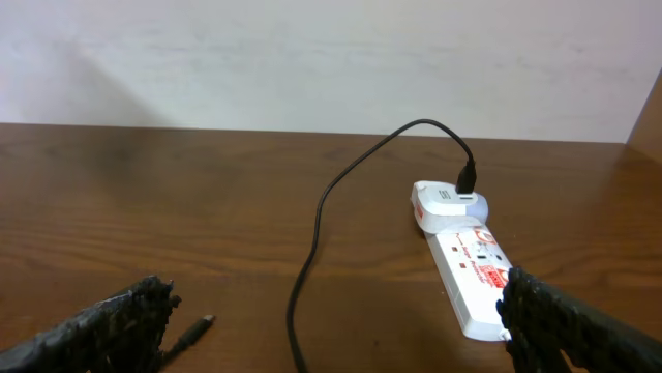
Question: In terms of distance to the camera, which is greater: the spot at pixel (330, 36) or the spot at pixel (579, 295)?
Answer: The spot at pixel (330, 36).

Question: In terms of distance to the camera, which is greater: the spot at pixel (392, 248) or the spot at pixel (487, 42)?
Answer: The spot at pixel (487, 42).

Question: In terms of distance to the camera, which is greater: the spot at pixel (220, 107) or the spot at pixel (226, 256)?
Answer: The spot at pixel (220, 107).

Question: Please tell me the depth of the spot at pixel (409, 76) as seen from the camera. [inches]
Answer: 22.5 inches.

Question: If you measured straight from the spot at pixel (487, 42) to the spot at pixel (409, 76) with a ruler, what would you get in inches?
Answer: 5.3 inches.

Question: I want to know how far the spot at pixel (220, 107) is from the spot at pixel (330, 36). [inches]
Answer: 8.9 inches.

